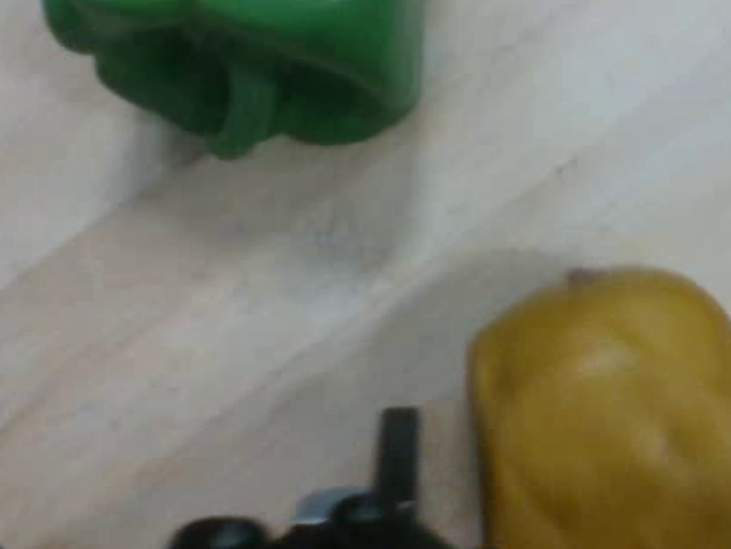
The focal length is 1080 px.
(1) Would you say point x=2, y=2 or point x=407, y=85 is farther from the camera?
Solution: point x=2, y=2
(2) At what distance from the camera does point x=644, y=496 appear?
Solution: 173 millimetres
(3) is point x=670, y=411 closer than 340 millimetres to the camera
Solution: yes
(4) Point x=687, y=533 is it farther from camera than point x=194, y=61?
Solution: no
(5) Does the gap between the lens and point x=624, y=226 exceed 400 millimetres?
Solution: no
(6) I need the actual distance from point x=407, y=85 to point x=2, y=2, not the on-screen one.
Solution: 98 millimetres
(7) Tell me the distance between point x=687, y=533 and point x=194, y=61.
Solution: 118 millimetres
